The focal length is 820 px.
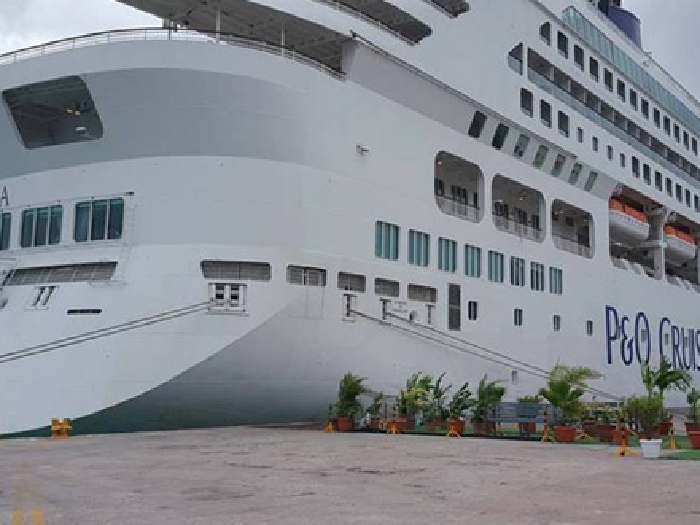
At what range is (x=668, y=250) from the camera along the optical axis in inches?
1625

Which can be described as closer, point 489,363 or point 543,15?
point 489,363

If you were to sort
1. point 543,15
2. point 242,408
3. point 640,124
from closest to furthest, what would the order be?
point 242,408
point 543,15
point 640,124

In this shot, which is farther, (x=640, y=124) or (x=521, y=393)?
(x=640, y=124)

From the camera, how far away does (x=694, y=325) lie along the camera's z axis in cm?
4098

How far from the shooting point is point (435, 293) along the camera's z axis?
23.6 meters

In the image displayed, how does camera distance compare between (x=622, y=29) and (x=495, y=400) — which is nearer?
(x=495, y=400)

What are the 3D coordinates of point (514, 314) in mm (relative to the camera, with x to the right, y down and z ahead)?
(5461, 1716, 26982)

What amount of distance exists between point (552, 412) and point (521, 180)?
37.8 ft

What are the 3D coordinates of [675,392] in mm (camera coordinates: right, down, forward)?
(15118, 6032, 37524)

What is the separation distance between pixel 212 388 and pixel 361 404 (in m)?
4.00

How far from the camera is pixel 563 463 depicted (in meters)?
12.9

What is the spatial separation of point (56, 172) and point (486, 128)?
13369 mm

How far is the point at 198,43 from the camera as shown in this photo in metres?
18.7

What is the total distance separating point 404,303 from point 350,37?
7198 millimetres

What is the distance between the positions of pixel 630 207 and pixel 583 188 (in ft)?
21.1

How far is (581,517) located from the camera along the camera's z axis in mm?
7951

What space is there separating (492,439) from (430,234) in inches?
301

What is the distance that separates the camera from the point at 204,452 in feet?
45.9

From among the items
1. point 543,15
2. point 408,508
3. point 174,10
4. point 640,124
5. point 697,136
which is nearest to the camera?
point 408,508

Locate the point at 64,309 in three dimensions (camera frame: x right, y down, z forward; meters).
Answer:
(-6.18, 1.01, 18.14)

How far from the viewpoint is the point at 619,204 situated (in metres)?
35.5

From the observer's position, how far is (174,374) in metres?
17.7
